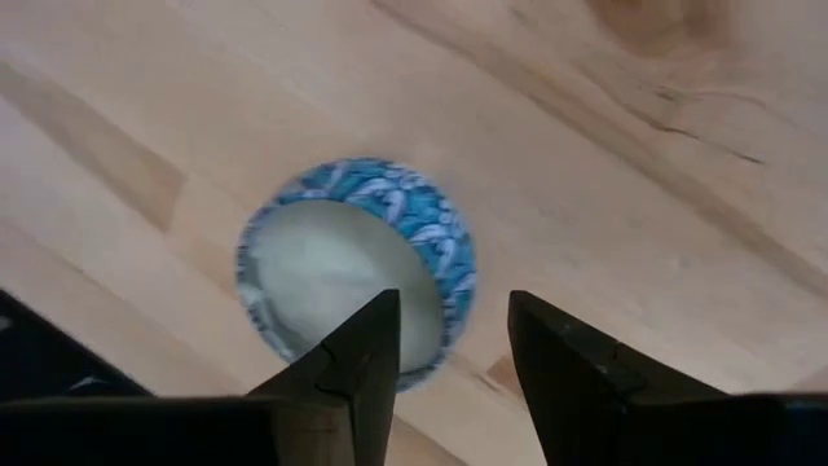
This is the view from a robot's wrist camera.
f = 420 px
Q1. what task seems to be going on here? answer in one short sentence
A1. the gripper seems to be moving in to pick up a round, blue-patterned object.

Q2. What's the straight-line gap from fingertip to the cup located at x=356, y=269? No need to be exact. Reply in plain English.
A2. I'd put it at 3 cm.

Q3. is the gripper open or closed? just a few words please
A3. it's open

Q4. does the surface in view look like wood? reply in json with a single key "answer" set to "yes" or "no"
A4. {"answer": "yes"}

